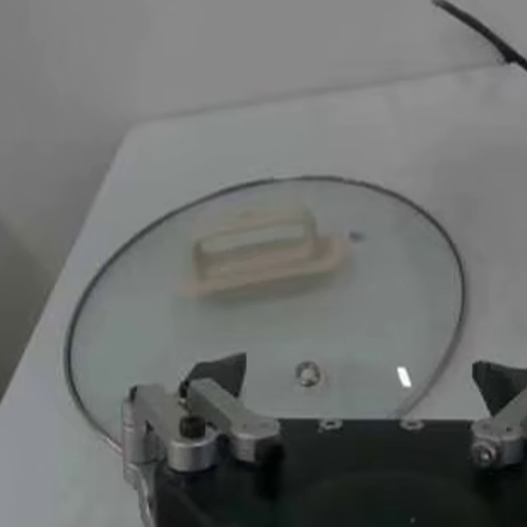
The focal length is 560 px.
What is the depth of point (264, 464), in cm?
15.0
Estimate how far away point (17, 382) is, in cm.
37.5
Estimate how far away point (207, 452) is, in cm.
14.8
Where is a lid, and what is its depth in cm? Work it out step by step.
Location: (300, 272)
Opposite edges: (72, 323), (465, 284)
Span in pixels = √((465 − 72)² + (323 − 284)²) = 395 px
Real span ≈ 27.9 cm
Depth = focal length × real span ÷ span in pixels = 560 × 27.9 ÷ 395 = 39.6 cm
